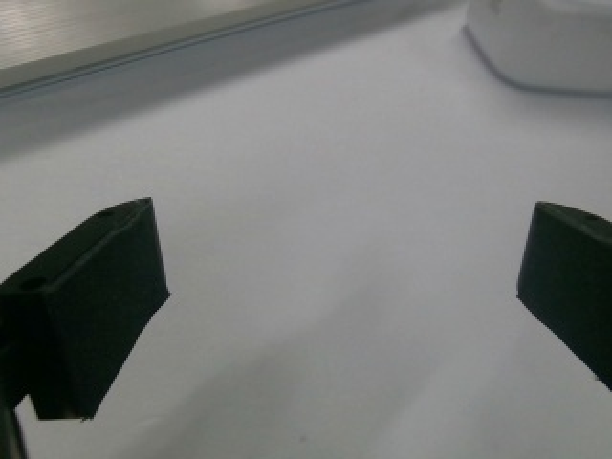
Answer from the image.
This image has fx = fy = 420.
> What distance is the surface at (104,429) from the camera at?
0.123 m
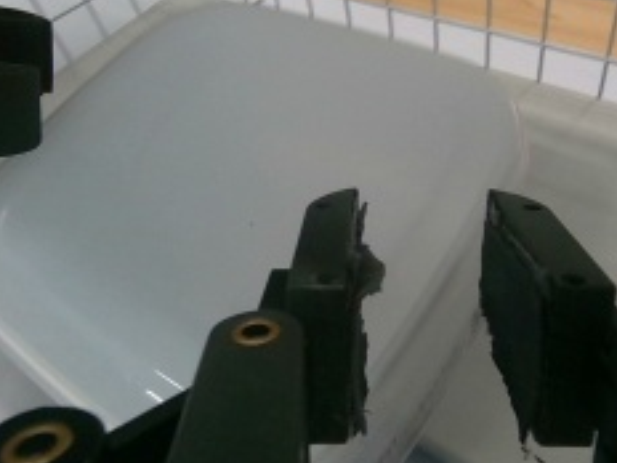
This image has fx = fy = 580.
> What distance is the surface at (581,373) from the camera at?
0.068 m
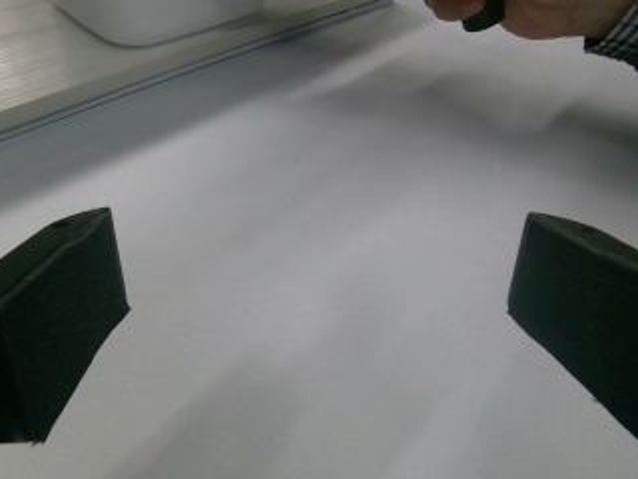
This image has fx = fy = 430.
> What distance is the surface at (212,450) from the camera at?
0.125 m
